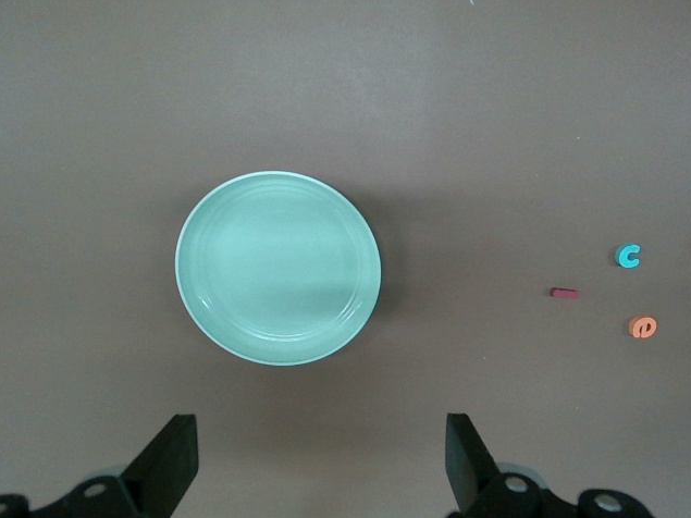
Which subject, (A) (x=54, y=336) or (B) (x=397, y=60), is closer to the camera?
(B) (x=397, y=60)

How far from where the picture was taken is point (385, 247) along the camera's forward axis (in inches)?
16.94

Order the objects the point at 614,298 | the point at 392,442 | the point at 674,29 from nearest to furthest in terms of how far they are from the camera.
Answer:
the point at 674,29 → the point at 614,298 → the point at 392,442

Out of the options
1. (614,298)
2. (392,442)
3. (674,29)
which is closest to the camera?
(674,29)

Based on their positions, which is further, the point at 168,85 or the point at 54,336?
the point at 54,336

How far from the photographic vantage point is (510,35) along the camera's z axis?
0.376 metres

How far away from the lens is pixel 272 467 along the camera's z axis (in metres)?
0.504

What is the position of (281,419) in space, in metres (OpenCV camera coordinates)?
(-0.074, 0.186, 0.485)

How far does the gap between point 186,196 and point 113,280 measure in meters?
0.122

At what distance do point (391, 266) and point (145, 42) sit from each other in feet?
1.008

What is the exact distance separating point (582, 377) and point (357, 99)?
1.286 ft

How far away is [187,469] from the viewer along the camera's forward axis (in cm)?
14.2

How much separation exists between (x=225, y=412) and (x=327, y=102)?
1.166ft

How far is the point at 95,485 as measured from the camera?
103 mm

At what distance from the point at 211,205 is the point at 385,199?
16.7 centimetres

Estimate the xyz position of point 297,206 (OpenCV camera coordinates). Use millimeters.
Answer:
(-47, -51, 414)

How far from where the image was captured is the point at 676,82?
388 mm

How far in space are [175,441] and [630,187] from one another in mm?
459

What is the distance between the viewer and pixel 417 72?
0.385 metres

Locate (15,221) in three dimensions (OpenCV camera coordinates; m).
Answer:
(-0.328, -0.037, 0.420)

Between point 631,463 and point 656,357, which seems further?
point 631,463

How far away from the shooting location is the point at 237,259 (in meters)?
0.428

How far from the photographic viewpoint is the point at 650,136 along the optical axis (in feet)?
1.316
